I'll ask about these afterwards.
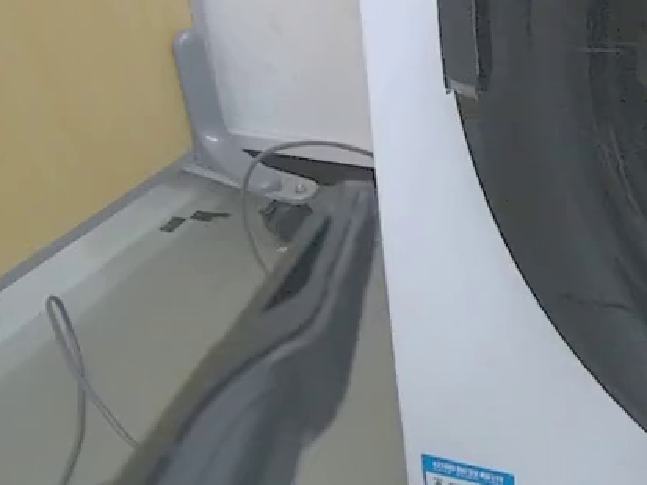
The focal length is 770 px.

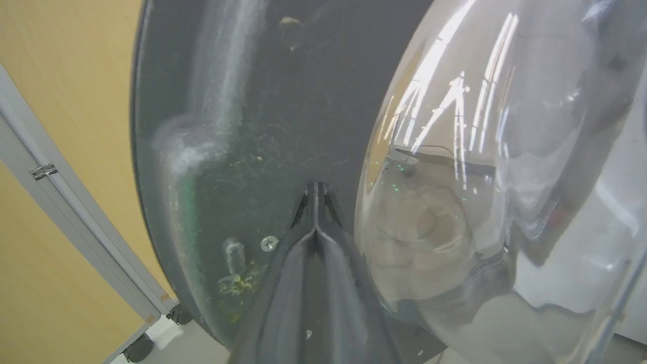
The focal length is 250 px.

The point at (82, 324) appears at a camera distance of 41.5 cm.
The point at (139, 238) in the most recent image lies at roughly 42.6 cm from the camera.
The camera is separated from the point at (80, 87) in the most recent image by 31.7 cm.
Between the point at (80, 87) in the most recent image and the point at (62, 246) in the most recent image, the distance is 24.9 cm.
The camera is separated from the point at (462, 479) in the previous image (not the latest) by 55.2 cm.
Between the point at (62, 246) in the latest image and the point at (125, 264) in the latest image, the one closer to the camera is the point at (62, 246) in the latest image.
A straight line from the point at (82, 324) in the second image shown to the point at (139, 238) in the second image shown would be 19.1 cm long.
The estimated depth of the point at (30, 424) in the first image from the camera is 88.5 cm.
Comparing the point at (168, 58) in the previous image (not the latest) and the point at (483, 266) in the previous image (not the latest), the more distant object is the point at (168, 58) in the previous image (not the latest).
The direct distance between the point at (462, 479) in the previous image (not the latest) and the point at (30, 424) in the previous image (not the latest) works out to 50.3 cm.
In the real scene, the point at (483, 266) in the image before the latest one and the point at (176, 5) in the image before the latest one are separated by 76.5 cm, point to point.
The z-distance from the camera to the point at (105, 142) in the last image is 35.0 cm.
